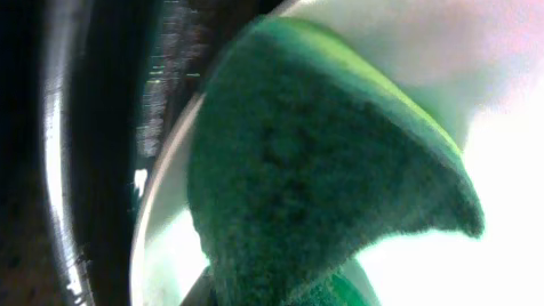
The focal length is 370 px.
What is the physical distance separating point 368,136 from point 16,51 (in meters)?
0.092

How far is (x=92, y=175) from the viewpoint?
0.321 feet

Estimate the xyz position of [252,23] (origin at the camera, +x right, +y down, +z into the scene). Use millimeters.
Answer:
(-5, -31, 89)

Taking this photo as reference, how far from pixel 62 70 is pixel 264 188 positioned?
0.193ft

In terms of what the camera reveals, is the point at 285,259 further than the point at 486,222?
No

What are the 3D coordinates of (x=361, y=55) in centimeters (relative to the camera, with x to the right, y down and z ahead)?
(2.2, -2.4, 9.4)

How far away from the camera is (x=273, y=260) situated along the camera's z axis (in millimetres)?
85

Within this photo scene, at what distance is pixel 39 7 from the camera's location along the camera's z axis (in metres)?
0.084

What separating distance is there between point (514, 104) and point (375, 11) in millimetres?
43

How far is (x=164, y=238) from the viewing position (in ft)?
0.342

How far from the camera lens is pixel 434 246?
0.112 metres

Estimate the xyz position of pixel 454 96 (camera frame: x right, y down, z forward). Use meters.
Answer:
(0.046, -0.014, 0.098)

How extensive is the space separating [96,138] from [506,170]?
0.110 metres

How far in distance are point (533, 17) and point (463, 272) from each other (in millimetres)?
72

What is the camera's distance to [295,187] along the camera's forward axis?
89 mm

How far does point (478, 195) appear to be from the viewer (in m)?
0.108

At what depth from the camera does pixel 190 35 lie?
88 mm

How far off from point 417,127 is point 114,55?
7.6 centimetres

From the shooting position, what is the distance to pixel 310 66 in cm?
8.8

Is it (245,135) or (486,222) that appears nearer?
(245,135)
